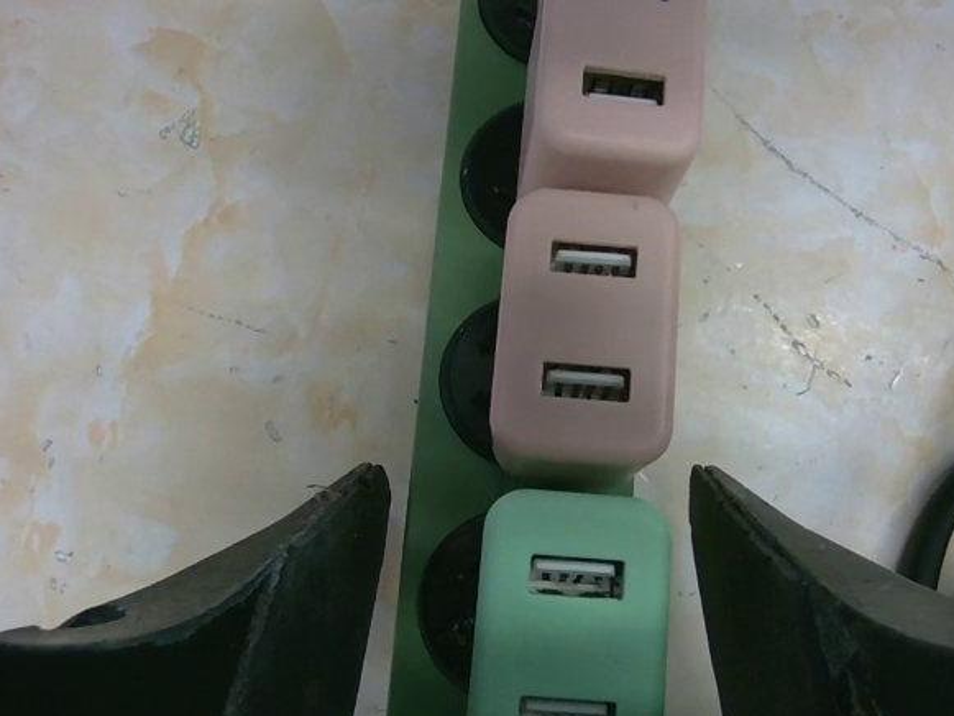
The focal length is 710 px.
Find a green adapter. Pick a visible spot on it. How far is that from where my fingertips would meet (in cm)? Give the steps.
Where the fingertips would meet: at (537, 486), depth ~ 14.9 cm
Green adapter: at (567, 697), depth ~ 9.0 cm
Forward = object depth - fingertip depth = 9.0 - 14.9 = -5.9 cm
Right of the fingertips ~ 0.4 cm
Down from the fingertips ~ 1.9 cm
Distance = sqrt(forward**2 + right**2 + down**2) = sqrt((-5.9)**2 + 0.4**2 + 1.9**2) = 6.2 cm
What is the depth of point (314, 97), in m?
0.19
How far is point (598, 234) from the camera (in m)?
0.10
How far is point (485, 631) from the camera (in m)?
0.09
